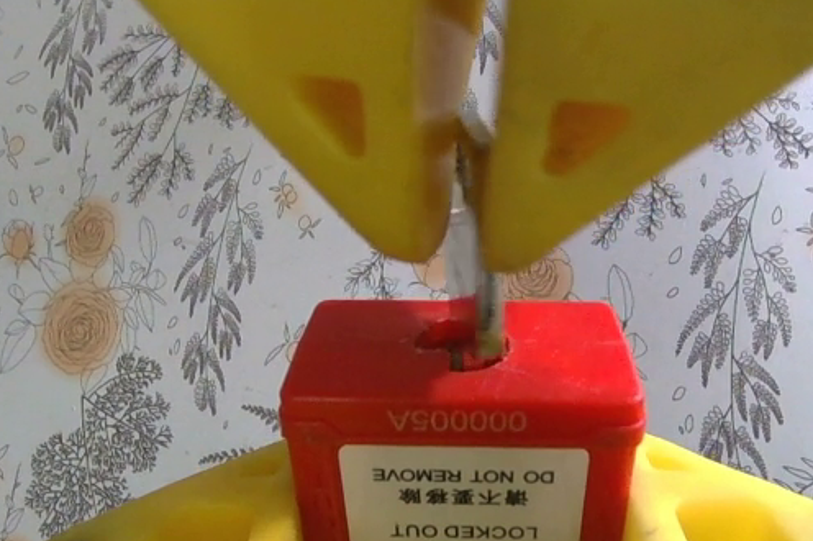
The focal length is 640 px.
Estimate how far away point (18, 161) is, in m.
0.301
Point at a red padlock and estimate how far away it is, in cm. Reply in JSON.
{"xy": [461, 495], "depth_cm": 6.9}
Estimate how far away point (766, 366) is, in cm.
21.4
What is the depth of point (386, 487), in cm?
6.9
